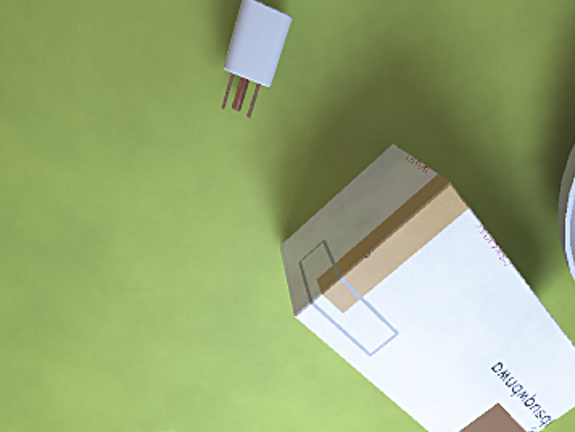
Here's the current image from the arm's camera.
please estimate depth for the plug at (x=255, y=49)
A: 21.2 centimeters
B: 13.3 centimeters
A
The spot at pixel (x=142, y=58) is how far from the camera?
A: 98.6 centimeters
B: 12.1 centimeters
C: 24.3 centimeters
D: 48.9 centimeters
C
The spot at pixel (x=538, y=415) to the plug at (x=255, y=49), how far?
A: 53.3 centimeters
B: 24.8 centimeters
B
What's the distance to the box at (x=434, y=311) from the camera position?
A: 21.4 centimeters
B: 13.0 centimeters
A
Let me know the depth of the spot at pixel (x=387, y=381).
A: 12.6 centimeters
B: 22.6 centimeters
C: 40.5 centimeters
B
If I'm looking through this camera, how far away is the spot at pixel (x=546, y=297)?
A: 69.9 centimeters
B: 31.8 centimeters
B
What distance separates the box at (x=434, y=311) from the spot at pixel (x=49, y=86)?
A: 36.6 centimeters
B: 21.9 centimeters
B
